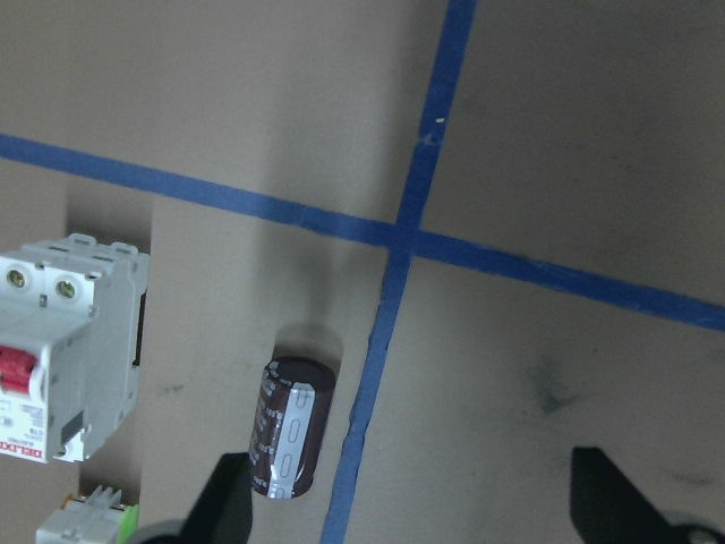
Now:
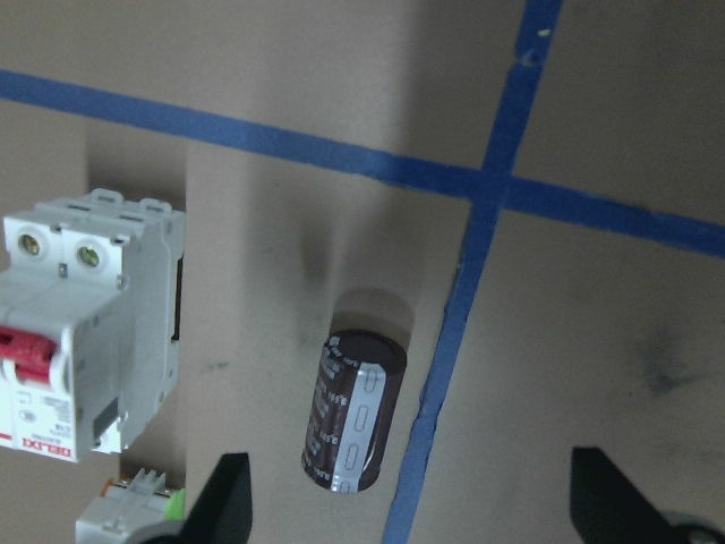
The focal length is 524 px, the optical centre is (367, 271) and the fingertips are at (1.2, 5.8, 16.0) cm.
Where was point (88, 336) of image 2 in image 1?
[63, 354]
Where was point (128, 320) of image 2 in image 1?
[96, 344]
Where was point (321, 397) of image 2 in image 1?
[260, 413]
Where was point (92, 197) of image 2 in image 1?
[69, 240]
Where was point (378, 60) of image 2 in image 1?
[311, 136]
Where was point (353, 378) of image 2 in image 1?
[287, 395]
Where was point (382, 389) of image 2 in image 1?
[311, 405]
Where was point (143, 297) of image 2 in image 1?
[110, 325]
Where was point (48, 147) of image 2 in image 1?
[33, 198]
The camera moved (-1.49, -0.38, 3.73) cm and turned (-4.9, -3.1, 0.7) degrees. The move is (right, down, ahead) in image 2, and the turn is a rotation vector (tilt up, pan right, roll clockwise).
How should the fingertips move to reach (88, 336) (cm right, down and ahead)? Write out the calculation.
Match in image 1: (63, 354)
Lens distortion: small
With the camera's turn undone = (63, 354) rotated by (4.9, 3.1, -0.7) degrees = (103, 310)
Parallax in y = 310 - 336 = -26 px
Pixels from centre = 310 - 271 = 39 px
Depth = (focal length * move down - pixels from centre * move ahead) / parallax = (524 * (-0.38) - 39 * 3.73) / (-26) = (-199.12 - 145.47) / (-26) = -344.59 / (-26) = 13.3 cm
Right of the camera = (x - centre x) * depth / focal length = (88 - 367) * 13.3 / 524 = -7.1 cm
Down from the camera = (y - centre y) * depth / focal length = (336 - 271) * 13.3 / 524 = 1.6 cm
From the fingertips = (right, down, depth) - fingertips = (-7.1, 1.6, 13.3) - (1.2, 5.8, 16.0) = (-8.3, -4.2, -2.7) cm
If I closed now, would that point be between the fingertips? no
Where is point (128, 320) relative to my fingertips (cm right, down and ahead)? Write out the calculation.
Match in image 1: (96, 344)
Lens distortion: small
With the camera's turn undone = (96, 344) rotated by (4.9, 3.1, -0.7) degrees = (134, 300)
Parallax in y = 300 - 320 = -20 px
Pixels from centre = 300 - 271 = 29 px
Depth = (focal length * move down - pixels from centre * move ahead) / parallax = (524 * (-0.38) - 29 * 3.73) / (-20) = (-199.12 - 108.17) / (-20) = -307.29 / (-20) = 15.4 cm
Right of the camera = (x - centre x) * depth / focal length = (128 - 367) * 15.4 / 524 = -7.0 cm
Down from the camera = (y - centre y) * depth / focal length = (320 - 271) * 15.4 / 524 = 1.4 cm
From the fingertips = (right, down, depth) - fingertips = (-7.0, 1.4, 15.4) - (1.2, 5.8, 16.0) = (-8.2, -4.4, -0.6) cm
If I closed now, would that point be between the fingertips? no
